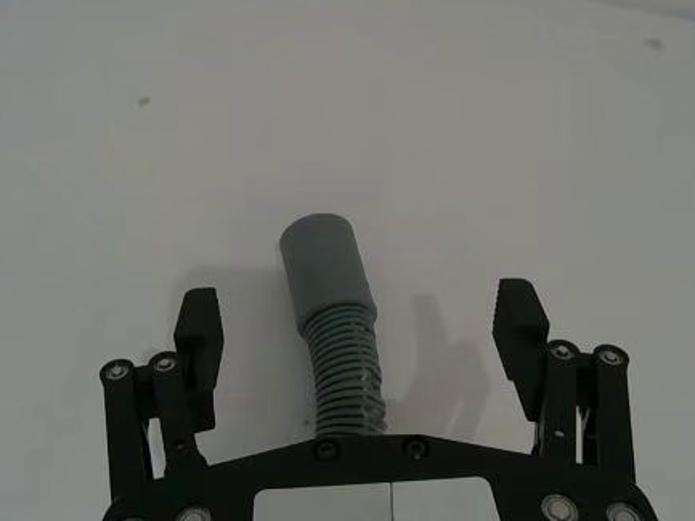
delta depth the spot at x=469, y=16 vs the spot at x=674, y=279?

Estimated 8.5 cm.

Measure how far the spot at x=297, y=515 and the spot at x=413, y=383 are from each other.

The distance is about 13.1 cm.

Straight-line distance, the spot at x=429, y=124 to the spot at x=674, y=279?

roughly 13.0 cm

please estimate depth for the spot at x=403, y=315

25.1 cm.

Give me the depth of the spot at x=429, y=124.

Roughly 30.8 cm.

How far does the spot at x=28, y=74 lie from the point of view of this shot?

The depth is 30.4 cm.

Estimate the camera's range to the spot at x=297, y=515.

10.9 cm or so.

